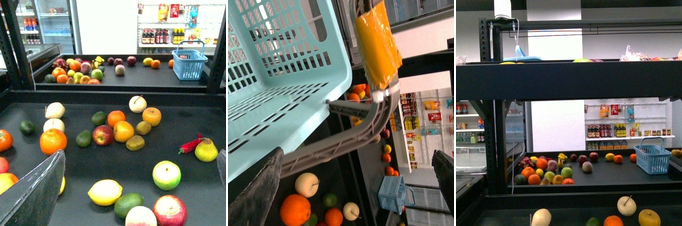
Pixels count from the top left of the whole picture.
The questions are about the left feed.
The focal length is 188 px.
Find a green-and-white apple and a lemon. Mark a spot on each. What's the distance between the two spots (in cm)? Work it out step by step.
Green-and-white apple: pixel (166, 175), depth ≈ 53.8 cm
Lemon: pixel (105, 192), depth ≈ 50.2 cm
Gap across the image ≈ 17.6 cm
Depth gap = 53.8 - 50.2 = 3.6 cm
Distance = √(gap across the image² + depth gap²) = √(17.6² + 3.6²) = 18.0 cm
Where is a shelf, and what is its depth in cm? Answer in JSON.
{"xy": [181, 126], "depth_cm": 84.6}
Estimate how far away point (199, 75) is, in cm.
135.5
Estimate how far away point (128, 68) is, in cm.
159.5
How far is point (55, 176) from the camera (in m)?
0.087
